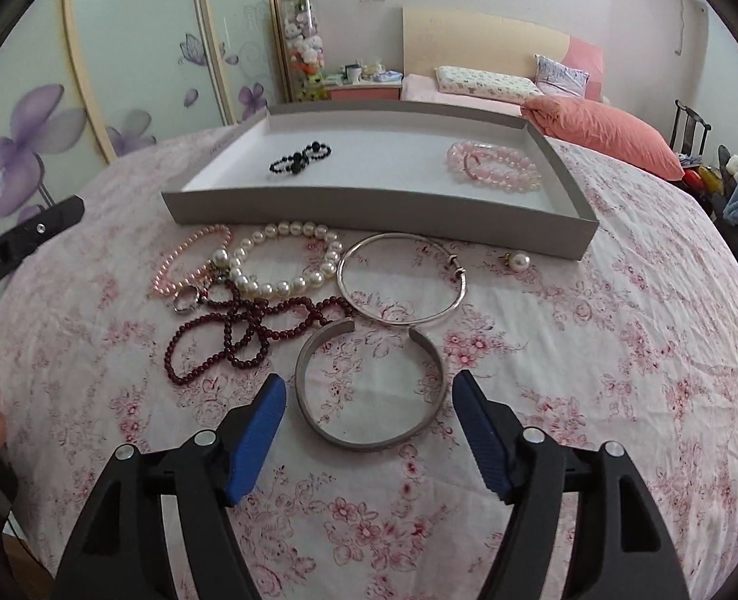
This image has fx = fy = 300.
Does the surface at (444, 172) lie farther from the camera than the surface at (320, 191)?
(a) Yes
(b) No
(a)
Which one's nearer, the surface at (258, 63) or the surface at (189, 449)?
(a) the surface at (258, 63)
(b) the surface at (189, 449)
(b)
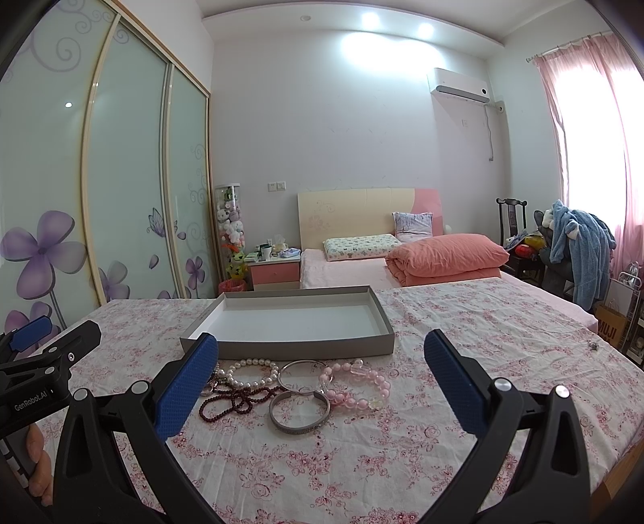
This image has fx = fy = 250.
Does the surface at (329, 219) lie farther from the camera than the surface at (216, 448)?
(a) Yes
(b) No
(a)
Which one's nearer, the surface at (355, 428) or the surface at (141, 415)?
(a) the surface at (141, 415)
(b) the surface at (355, 428)
(a)
